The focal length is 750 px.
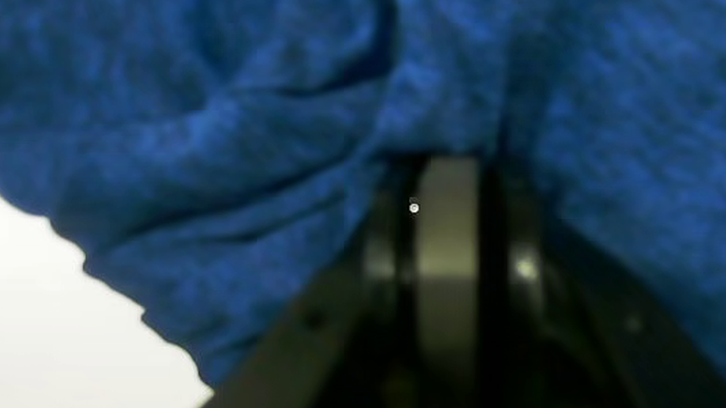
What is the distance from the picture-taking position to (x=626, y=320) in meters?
0.077

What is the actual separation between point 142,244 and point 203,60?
1.22 inches

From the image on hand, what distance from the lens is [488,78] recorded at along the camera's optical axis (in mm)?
116

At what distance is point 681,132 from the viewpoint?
0.376ft

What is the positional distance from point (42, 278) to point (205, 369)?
1.36 inches

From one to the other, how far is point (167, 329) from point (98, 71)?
0.042 meters

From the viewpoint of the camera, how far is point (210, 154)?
12.3 centimetres

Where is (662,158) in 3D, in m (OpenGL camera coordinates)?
(0.048, 0.008, -0.114)

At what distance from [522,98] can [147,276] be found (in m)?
0.066

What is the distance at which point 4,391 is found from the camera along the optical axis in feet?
0.461

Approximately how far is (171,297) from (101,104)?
33 millimetres

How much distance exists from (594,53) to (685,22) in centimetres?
1.6

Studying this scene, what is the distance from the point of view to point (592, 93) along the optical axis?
11.8cm

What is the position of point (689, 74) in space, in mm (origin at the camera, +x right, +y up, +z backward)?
(53, 22, -116)

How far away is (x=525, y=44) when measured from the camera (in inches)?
4.63

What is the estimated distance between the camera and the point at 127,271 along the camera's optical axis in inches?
5.11

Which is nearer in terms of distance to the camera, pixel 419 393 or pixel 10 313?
pixel 419 393

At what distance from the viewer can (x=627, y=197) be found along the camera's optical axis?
114 millimetres

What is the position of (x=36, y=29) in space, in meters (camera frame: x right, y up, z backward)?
(-0.049, 0.027, -0.132)
